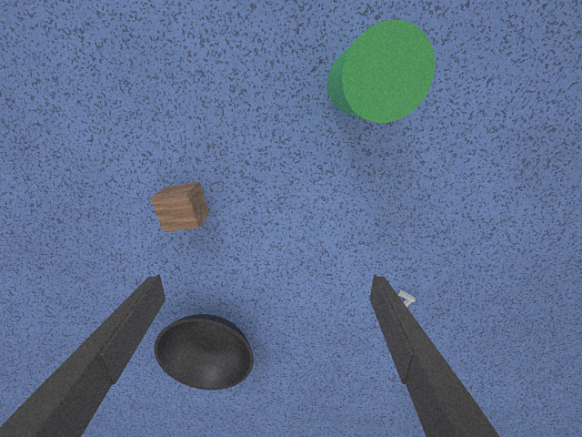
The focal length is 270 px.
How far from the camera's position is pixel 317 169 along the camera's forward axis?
0.200 m

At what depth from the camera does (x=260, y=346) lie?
0.897 feet

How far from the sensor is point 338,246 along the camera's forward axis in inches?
8.86

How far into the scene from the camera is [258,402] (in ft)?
1.014

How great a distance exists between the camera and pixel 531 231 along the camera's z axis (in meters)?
0.215

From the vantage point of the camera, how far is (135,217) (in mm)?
220

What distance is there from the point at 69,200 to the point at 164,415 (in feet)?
0.886

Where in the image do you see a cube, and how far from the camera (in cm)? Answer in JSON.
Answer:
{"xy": [180, 207], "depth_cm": 18.6}

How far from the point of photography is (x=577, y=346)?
26.1 cm

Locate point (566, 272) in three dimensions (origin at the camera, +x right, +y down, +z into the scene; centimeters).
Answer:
(22.9, 4.5, 22.9)

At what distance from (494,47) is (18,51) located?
0.976ft

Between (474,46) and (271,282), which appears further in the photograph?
(271,282)

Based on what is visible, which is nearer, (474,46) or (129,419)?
(474,46)

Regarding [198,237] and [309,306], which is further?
[309,306]

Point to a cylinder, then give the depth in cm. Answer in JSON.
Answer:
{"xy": [383, 72], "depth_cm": 11.3}

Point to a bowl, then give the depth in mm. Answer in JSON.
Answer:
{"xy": [204, 352], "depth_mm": 274}

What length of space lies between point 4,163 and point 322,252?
0.252 meters

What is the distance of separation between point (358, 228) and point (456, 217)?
0.244 ft

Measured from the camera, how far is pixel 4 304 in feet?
0.858

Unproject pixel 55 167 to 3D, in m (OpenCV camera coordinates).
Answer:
(-0.177, -0.038, 0.205)
